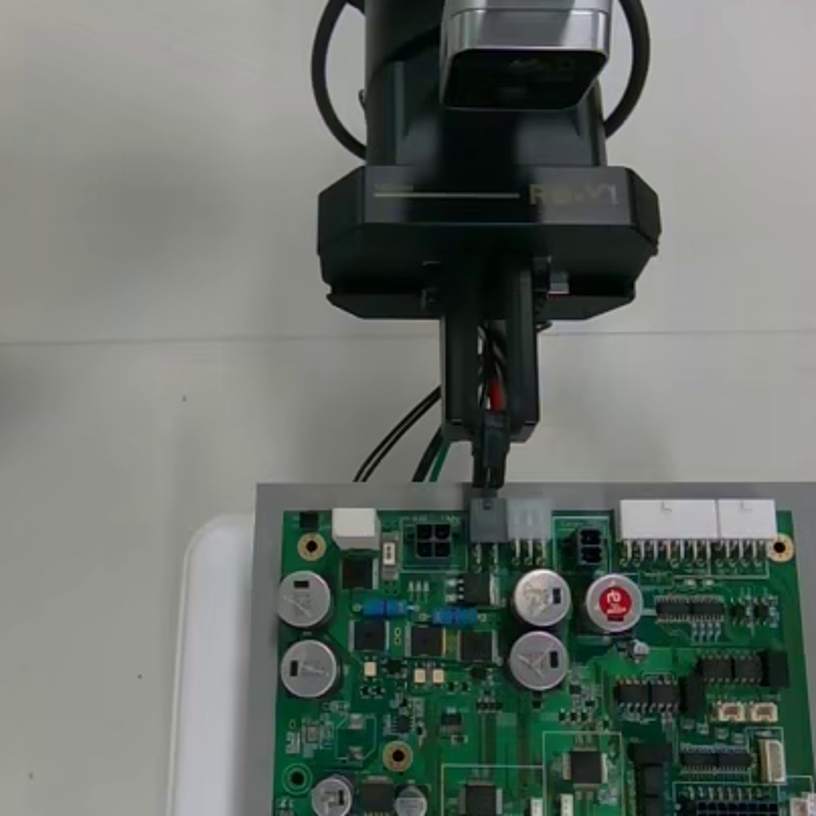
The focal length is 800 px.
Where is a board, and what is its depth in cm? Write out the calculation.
Pixel: (420, 770)
Edge pixels: (276, 728), (808, 732)
Size in the image = √((808 - 276)² + (732 - 728)²) = 532 px
Physical size ≈ 16.8 cm
Distance from the camera = focal length × physical size / size in the image = 800 × 16.8 / 532 = 25.3 cm
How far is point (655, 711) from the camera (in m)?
0.252
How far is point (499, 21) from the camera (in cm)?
20.5
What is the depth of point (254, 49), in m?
0.502
